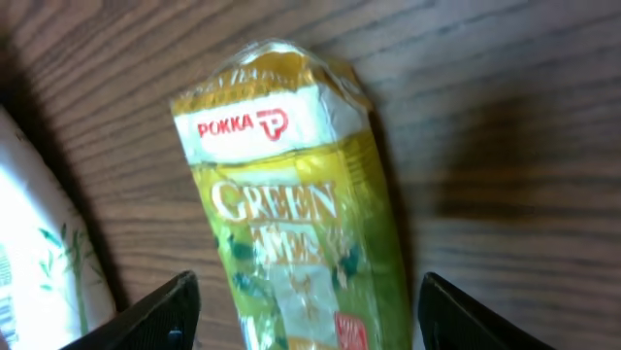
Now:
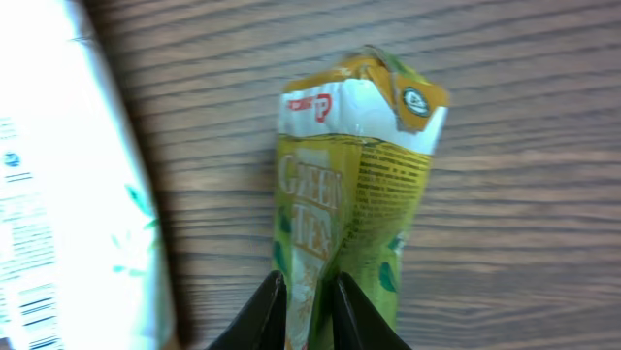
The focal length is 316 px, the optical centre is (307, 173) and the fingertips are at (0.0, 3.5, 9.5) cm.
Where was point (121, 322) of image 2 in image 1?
[52, 322]
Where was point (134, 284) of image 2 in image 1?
[57, 297]
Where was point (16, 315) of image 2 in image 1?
out of view
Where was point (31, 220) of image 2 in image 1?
out of view
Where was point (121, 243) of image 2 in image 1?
[46, 267]
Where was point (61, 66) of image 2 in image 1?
out of view
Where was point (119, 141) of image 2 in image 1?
[27, 199]
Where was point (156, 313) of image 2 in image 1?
[79, 315]
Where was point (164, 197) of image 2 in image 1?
[96, 224]
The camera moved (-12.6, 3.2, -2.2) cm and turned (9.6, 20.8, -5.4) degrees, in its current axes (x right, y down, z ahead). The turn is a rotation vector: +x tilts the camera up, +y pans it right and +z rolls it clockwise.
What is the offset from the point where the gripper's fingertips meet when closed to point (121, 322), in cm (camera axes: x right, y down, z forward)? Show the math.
Same point in image 1: (52, 322)
Lens distortion: small
Without the rotation = (52, 322) rotated by (-9.6, -20.8, 5.4) degrees = (-339, 462)
Disparity in x = -339 - 121 = -460 px
Pixels from centre = -339 - 307 = -646 px
Depth = (focal length * move right - pixels from centre * move ahead) / disparity = (316 * (-12.6) - (-646) * (-2.2)) / (-460) = (-3981.6 - 1421.2) / (-460) = -5402.8 / (-460) = 11.7 cm
Right of the camera = (x - centre x) * depth / focal length = (121 - 307) * 11.7 / 316 = -6.9 cm
Down from the camera = (y - centre y) * depth / focal length = (322 - 173) * 11.7 / 316 = 5.5 cm
Offset = (right, down, depth) - fingertips = (-6.9, 5.5, 11.7) - (0.0, 3.5, 9.5) = (-6.9, 2.0, 2.2) cm
Between the fingers? no
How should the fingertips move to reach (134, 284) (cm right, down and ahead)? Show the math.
Same point in image 1: (57, 297)
Lens distortion: small
Without the rotation = (57, 297) rotated by (-9.6, -20.8, 5.4) degrees = (-306, 411)
Disparity in x = -306 - 134 = -440 px
Pixels from centre = -306 - 307 = -613 px
Depth = (focal length * move right - pixels from centre * move ahead) / disparity = (316 * (-12.6) - (-613) * (-2.2)) / (-440) = (-3981.6 - 1348.6) / (-440) = -5330.2 / (-440) = 12.1 cm
Right of the camera = (x - centre x) * depth / focal length = (134 - 307) * 12.1 / 316 = -6.6 cm
Down from the camera = (y - centre y) * depth / focal length = (284 - 173) * 12.1 / 316 = 4.3 cm
Offset = (right, down, depth) - fingertips = (-6.6, 4.3, 12.1) - (0.0, 3.5, 9.5) = (-6.6, 0.8, 2.6) cm
Between the fingers? no
